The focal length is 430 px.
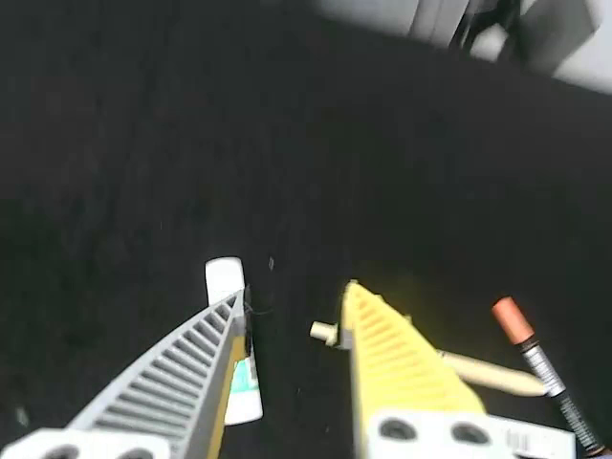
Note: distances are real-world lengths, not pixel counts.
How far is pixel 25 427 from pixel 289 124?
224 millimetres

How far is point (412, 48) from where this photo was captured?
340 millimetres

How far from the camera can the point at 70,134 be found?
264mm

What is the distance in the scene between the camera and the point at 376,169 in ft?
0.96

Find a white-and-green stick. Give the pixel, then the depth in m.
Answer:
(224,279), 0.245 m

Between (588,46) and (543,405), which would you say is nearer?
(543,405)

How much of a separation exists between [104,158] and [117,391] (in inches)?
8.06

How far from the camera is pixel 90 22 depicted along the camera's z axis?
296mm

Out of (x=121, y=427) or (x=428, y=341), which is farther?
(x=428, y=341)

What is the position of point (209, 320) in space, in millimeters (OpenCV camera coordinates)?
(-24, 27, 121)

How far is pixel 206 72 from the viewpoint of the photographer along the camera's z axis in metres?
0.30

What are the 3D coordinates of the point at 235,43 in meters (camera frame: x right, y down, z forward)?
(-0.042, -0.129, 0.311)

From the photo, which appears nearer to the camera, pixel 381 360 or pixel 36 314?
pixel 381 360

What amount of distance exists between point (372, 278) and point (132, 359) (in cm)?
14.1

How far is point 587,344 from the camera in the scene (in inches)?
10.68

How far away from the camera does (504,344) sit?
0.26 m

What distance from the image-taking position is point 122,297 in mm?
234

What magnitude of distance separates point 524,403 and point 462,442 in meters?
0.22
